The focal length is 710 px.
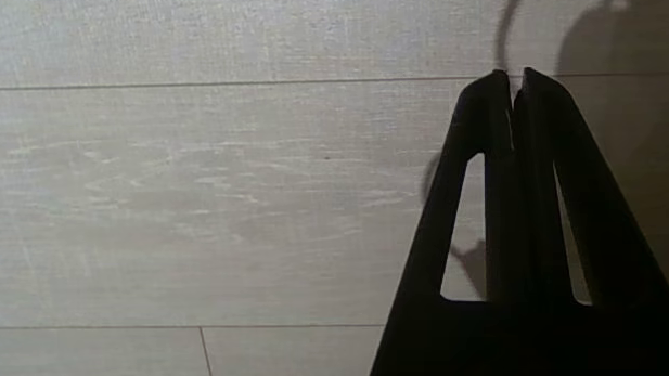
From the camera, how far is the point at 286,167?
1.600 ft

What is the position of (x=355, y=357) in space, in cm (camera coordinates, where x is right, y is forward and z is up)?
(1.8, 56.1, -12.8)

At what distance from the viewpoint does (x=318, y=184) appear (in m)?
0.490

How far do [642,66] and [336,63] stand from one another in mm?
190

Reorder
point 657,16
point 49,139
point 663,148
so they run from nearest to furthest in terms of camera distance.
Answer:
point 657,16, point 663,148, point 49,139

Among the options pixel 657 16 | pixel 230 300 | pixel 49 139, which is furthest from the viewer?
pixel 230 300

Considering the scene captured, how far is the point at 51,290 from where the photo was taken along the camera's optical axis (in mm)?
579

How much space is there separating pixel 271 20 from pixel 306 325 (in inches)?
9.33

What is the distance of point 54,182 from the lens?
1.729 feet

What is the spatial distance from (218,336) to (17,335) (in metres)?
0.160

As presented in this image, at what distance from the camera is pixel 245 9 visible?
0.438 m

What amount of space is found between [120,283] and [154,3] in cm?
22.0

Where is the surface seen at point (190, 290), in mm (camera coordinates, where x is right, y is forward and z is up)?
(-102, 555, -74)

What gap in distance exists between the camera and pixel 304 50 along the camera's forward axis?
44.4 centimetres

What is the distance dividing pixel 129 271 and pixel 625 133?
36.7cm

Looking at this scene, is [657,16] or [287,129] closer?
[657,16]

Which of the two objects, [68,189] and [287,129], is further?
[68,189]

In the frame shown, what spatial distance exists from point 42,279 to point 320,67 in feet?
0.914

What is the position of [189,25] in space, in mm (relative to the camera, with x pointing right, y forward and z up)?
(-88, 449, 101)

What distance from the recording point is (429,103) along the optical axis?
44.6 centimetres

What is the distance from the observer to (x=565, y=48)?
41.3 centimetres

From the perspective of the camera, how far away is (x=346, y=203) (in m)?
0.493

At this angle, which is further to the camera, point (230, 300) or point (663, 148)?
point (230, 300)
